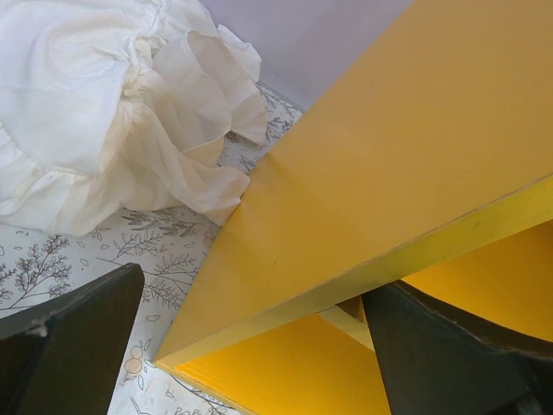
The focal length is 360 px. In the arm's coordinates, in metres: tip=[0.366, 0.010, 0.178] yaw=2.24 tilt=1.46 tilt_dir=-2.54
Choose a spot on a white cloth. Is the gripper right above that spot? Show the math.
White cloth: pixel (97, 107)
Going straight down, the gripper lands at: (129, 356)
Gap right in the image ≈ -0.073 m
Gap up in the image ≈ 0.128 m
Image right, in the arm's axes = (cos(yaw), sin(yaw)) = (cos(2.24), sin(2.24)) = (-0.620, 0.784)
Image up, in the arm's axes = (-sin(yaw), cos(yaw)) = (-0.784, -0.620)
Move = gap right × image right + gap up × image up = -0.073 × (-0.620, 0.784) + 0.128 × (-0.784, -0.620) = (-0.055, -0.137) m
Goal = tip + move = (0.366, 0.010) + (-0.055, -0.137) = (0.311, -0.127) m
Distance to move = √((-0.055)² + (-0.137)²) = 0.148 m
Lined up (within 0.02 m)? 0.148 ≥ 0.02, so no
